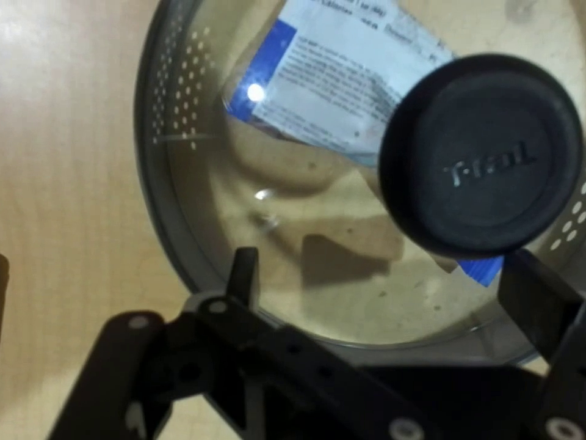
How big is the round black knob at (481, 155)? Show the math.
Physical size ≈ 5.2 cm
Endpoints: (459, 257), (503, 55)
Size in the image = sqrt((503 - 459)^2 + (257 - 55)^2) = 207 px
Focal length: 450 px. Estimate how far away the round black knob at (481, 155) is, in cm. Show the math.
Distance = focal length * physical size / size in the image = 450 * 5.2 / 207 = 11.3 cm
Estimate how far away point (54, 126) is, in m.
0.183
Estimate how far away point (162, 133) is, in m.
0.184
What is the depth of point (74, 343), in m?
0.207
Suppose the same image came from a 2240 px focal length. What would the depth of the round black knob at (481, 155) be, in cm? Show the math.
Distance = focal length * physical size / size in the image = 2240 * 5.2 / 207 = 56.3 cm
